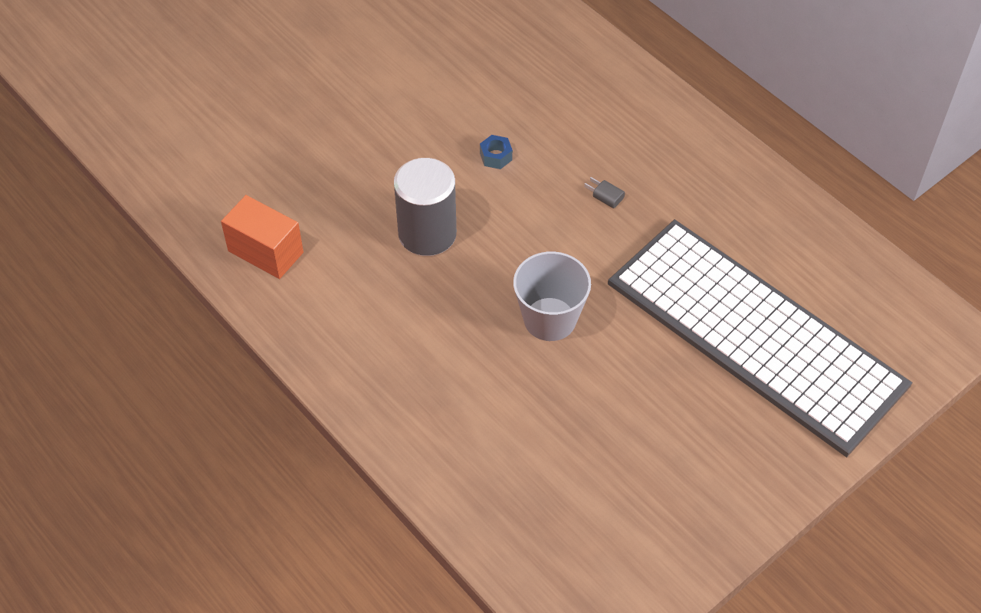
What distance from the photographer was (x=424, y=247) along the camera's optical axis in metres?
1.812

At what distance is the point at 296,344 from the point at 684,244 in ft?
1.628

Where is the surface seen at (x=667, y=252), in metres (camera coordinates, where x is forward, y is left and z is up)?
(1.814, -0.221, 0.067)

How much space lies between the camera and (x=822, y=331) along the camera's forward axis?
68.76 inches

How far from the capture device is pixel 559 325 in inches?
67.66

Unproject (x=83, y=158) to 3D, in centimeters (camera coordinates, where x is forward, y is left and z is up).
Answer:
(192.3, 53.6, 19.5)

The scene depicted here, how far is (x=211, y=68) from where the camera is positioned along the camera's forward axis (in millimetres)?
2017

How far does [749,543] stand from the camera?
5.268 feet

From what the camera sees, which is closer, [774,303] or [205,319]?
[774,303]

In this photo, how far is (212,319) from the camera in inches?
108.51

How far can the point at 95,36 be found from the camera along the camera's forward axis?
205.3cm

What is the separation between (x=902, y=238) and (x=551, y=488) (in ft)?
4.822

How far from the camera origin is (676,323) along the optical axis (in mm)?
1757

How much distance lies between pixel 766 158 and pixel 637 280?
28.0 cm

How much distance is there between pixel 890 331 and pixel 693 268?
0.249m

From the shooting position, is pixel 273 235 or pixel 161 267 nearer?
pixel 273 235
